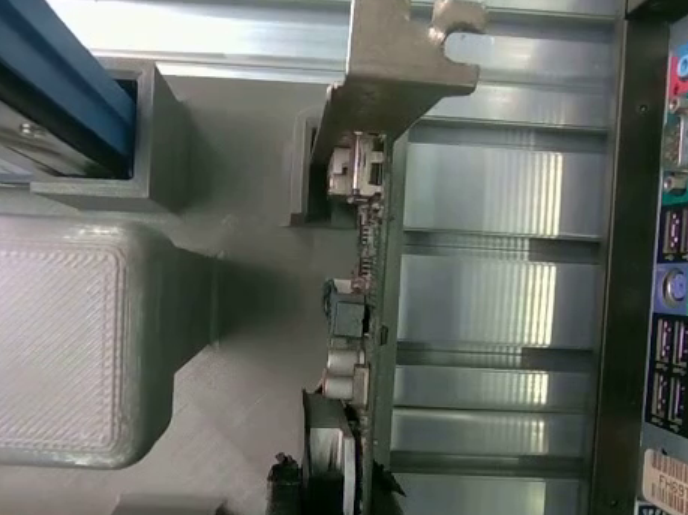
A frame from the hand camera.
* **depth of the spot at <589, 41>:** 22.2 cm.
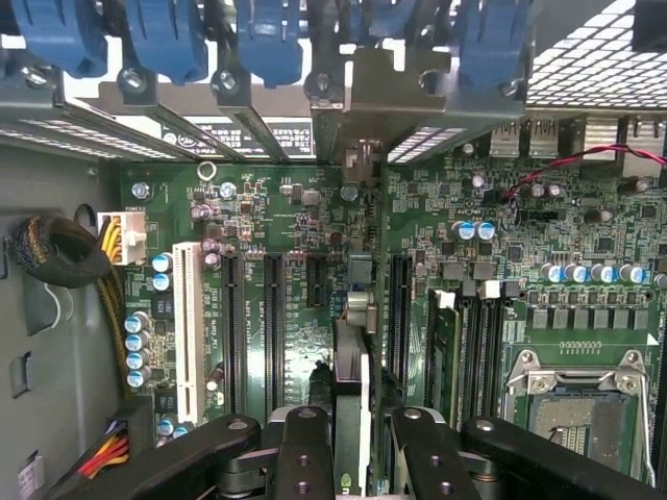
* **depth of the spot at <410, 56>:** 8.7 cm.
